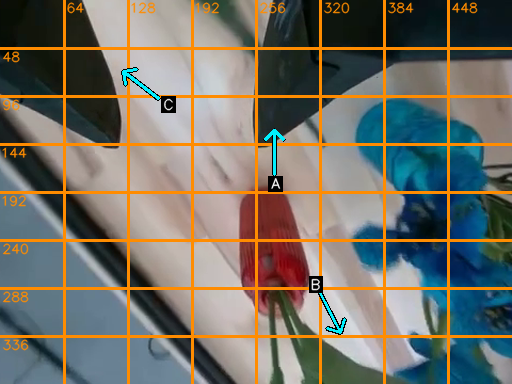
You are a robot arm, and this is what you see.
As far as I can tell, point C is 29 centimeters from the camera.
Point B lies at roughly 44 centimeters from the camera.
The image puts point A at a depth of 9 centimeters.
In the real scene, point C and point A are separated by 25 centimeters, point to point.
